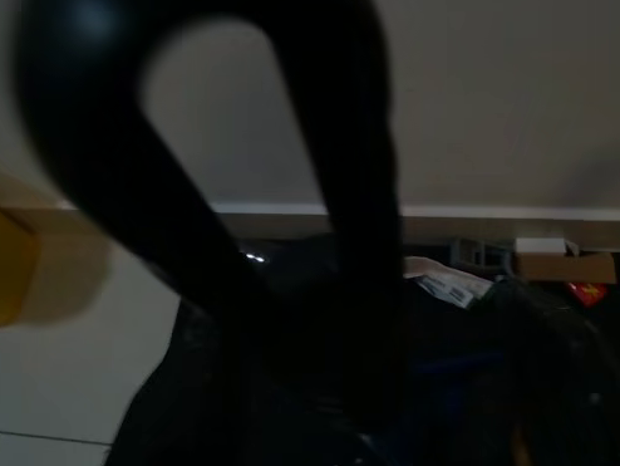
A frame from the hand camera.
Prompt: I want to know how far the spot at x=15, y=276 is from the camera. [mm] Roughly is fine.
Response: About 959 mm.

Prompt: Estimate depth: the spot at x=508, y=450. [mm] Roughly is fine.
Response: About 687 mm.

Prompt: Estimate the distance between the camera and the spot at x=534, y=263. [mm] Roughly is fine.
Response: About 782 mm.

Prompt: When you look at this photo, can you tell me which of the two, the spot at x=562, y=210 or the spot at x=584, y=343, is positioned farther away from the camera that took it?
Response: The spot at x=562, y=210.

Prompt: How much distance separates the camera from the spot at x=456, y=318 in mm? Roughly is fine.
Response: About 786 mm.

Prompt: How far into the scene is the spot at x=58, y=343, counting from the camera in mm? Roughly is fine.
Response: About 921 mm.

